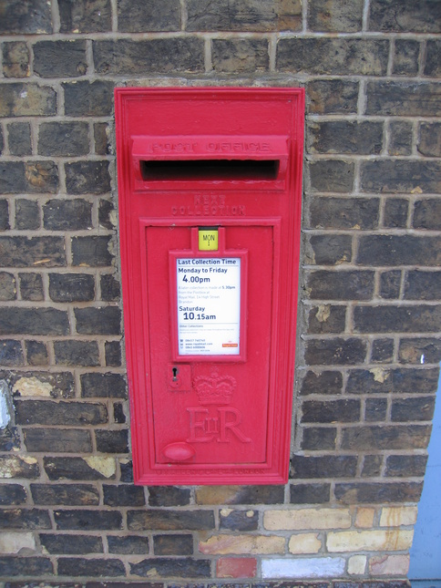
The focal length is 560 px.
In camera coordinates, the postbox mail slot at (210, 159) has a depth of 1.09 m.
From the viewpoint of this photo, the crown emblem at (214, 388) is 1.25 m away.
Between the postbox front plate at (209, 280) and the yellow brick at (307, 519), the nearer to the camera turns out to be the postbox front plate.
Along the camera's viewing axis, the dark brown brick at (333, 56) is 1.17 m out.
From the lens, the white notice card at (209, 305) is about 1.20 m away.
